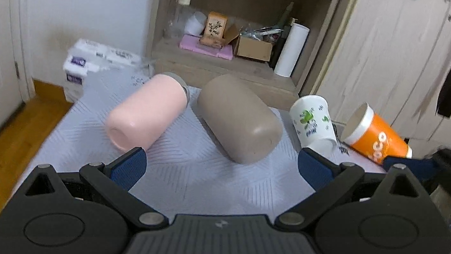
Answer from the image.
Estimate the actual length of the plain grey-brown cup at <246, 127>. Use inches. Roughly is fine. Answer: 5 inches.
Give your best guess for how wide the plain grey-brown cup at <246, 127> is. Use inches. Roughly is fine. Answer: 3 inches.
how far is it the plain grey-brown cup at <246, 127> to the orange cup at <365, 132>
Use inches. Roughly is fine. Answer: 9 inches.
